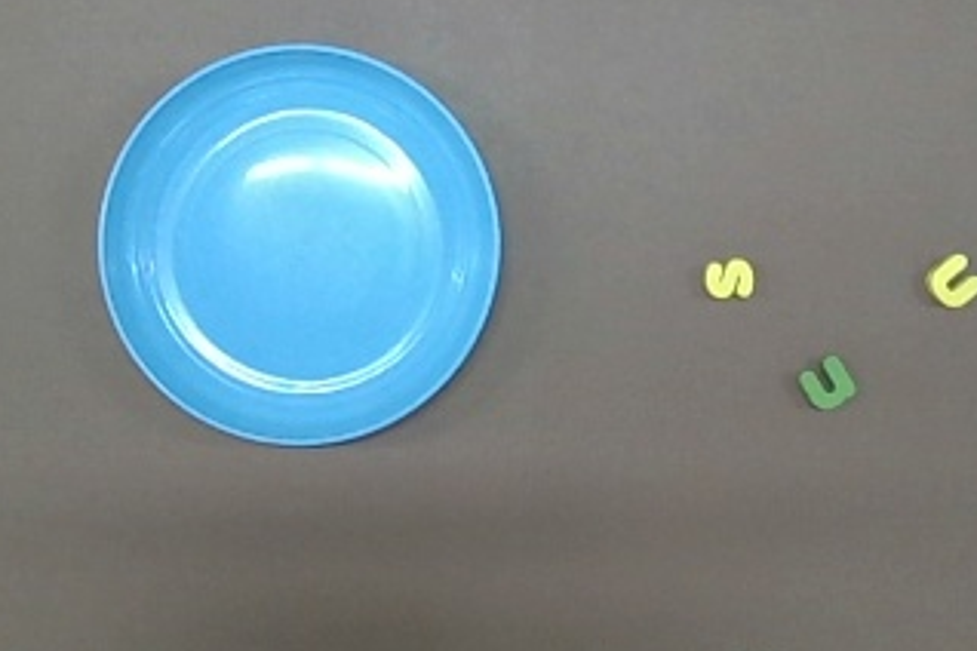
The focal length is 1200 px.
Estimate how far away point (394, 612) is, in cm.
61.1
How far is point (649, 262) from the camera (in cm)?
61.3
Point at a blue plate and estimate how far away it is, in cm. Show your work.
Position in the image: (299, 228)
Edge pixels: (99, 245), (499, 245)
Span in the image = 499 - 99 = 400 px
Physical span: about 19.7 cm
Distance from the camera = focal length * physical span / span in the image = 1200 * 19.7 / 400 = 59.1 cm
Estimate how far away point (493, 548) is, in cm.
61.2
